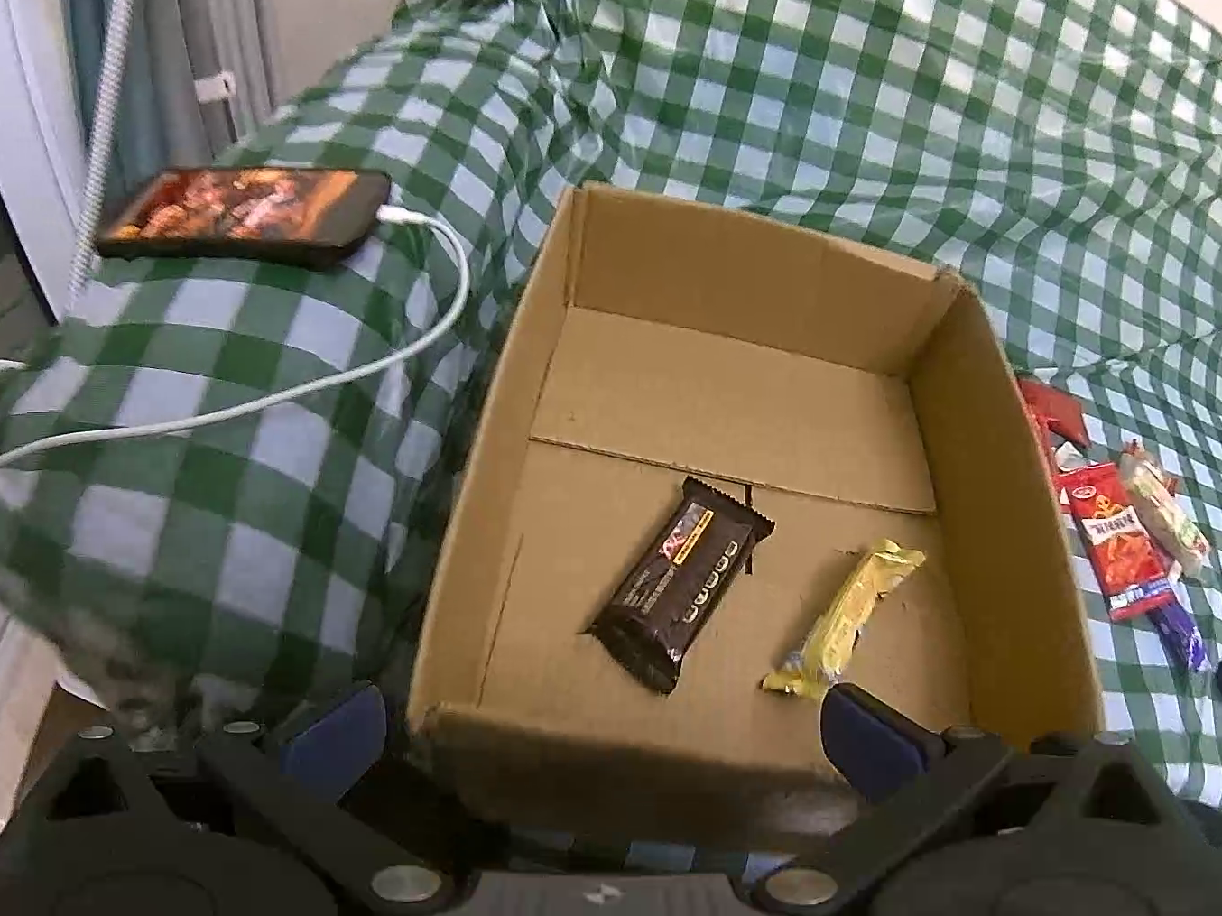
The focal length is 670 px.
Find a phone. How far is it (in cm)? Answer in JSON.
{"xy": [242, 216], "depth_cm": 27.0}
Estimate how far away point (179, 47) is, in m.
0.485
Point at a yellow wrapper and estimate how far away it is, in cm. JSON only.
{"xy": [846, 617], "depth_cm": 31.8}
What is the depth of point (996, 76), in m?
0.485
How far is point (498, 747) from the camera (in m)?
0.212
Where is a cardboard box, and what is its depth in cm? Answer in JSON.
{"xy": [1022, 501], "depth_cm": 31.1}
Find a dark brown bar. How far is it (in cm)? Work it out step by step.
Pixel: (681, 585)
Endpoints: (639, 560), (715, 608)
Span in the image = √((715 - 639)² + (608 - 560)²) = 90 px
Actual span ≈ 4.5 cm
Distance from the camera = focal length × actual span / span in the image = 670 × 4.5 / 90 = 33.5 cm
